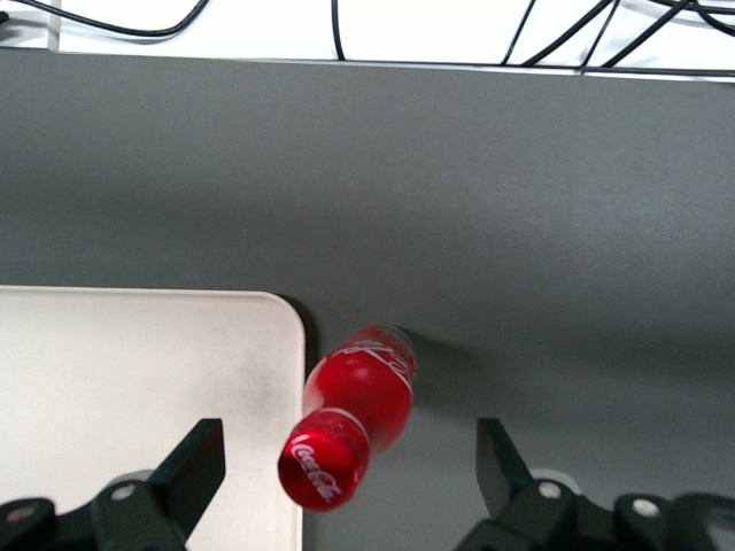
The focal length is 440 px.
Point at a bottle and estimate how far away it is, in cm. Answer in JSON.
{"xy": [358, 395], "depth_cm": 17.6}
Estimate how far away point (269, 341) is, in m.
0.326
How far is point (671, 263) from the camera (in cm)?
30.2
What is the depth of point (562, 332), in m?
0.308
